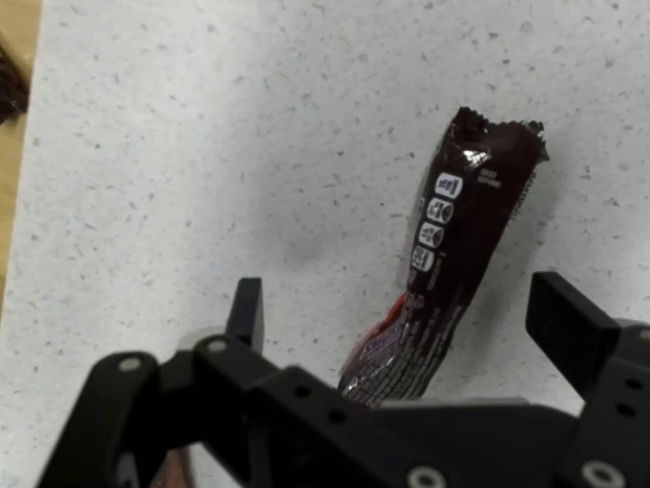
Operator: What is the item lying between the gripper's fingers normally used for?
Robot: It is normally eaten as a sweet snack.
Operator: Checking: how far is the spot at (471, 202) from my camera right now (inches)? Number only.
Robot: 6
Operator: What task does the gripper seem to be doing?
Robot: Picking up a wrapped snack
Operator: What is the Euclidean distance between the point at (185, 30) and the spot at (471, 202) (inches)? Number only.
Robot: 4
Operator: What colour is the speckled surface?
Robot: White with grey specks
Operator: Pick the farther one: the point at (634, 397) or the point at (4, 110).
Robot: point at (4, 110)
